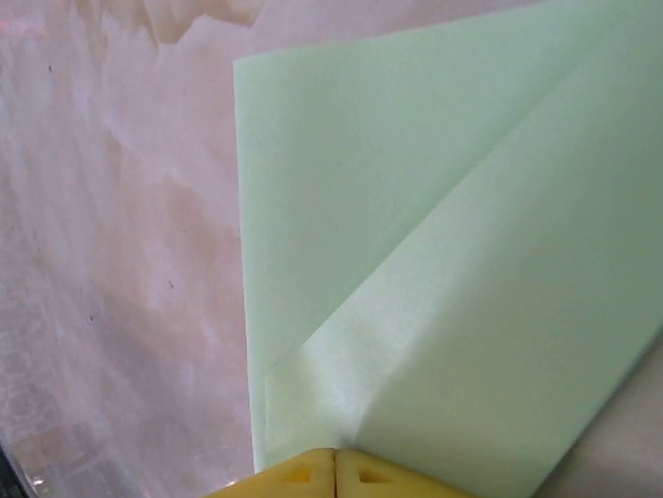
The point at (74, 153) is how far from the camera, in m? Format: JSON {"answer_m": 0.164}
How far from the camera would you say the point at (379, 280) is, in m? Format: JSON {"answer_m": 0.079}
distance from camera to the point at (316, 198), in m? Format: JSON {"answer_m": 0.086}
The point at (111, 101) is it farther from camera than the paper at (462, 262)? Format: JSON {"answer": true}
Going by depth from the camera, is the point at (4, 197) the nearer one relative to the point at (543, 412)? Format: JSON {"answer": false}
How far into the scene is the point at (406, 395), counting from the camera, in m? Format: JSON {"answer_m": 0.079}
